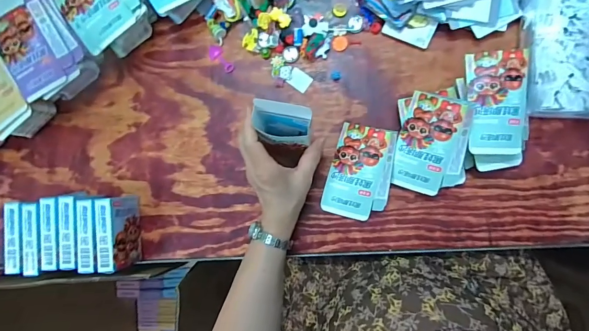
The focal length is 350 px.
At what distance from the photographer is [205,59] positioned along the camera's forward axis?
0.508 meters

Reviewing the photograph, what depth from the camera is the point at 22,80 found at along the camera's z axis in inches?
18.35

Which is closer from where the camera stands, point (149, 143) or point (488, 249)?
point (488, 249)

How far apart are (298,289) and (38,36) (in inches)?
19.65

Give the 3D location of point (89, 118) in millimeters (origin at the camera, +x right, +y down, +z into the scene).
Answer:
(-306, -71, 522)

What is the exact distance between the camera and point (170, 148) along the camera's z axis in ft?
1.659

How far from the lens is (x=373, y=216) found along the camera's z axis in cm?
46.8

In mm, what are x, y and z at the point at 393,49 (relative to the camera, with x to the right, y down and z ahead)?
(135, -159, 476)

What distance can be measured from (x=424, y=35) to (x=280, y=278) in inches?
14.45

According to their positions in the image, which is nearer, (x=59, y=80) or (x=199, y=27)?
(x=59, y=80)

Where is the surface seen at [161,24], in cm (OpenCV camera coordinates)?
(-19.5, -20.7, 51.4)

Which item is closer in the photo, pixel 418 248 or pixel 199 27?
pixel 418 248

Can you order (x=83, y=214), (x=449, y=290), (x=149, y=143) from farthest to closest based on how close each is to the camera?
(x=149, y=143) → (x=83, y=214) → (x=449, y=290)

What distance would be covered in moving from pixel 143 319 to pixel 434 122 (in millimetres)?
1015

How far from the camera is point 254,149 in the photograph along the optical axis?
0.400m

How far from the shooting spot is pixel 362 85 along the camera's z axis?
480mm

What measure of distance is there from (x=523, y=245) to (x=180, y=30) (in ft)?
1.815

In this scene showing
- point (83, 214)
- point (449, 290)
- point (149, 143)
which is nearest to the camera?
point (449, 290)

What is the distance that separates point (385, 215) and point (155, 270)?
1.077ft

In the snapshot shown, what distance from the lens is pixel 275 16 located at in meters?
0.482

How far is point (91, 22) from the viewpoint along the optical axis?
1.526 ft

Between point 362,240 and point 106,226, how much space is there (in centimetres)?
32.9

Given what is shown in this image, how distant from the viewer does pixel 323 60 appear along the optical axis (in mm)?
487
